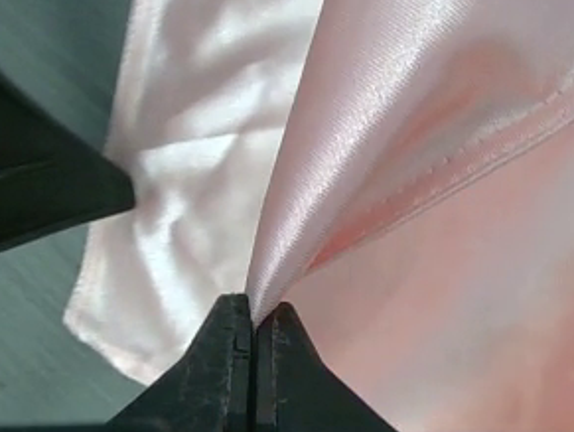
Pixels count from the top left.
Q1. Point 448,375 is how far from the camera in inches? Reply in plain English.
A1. 10.0 inches, roughly.

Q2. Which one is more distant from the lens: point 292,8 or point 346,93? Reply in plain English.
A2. Point 292,8.

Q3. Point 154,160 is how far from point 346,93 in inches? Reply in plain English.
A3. I'd say 5.6 inches.

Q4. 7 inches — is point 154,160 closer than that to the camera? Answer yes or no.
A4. No.

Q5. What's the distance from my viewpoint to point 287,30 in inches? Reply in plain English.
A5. 10.3 inches from the camera.

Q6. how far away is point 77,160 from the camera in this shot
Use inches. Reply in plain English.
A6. Depth: 10.8 inches.

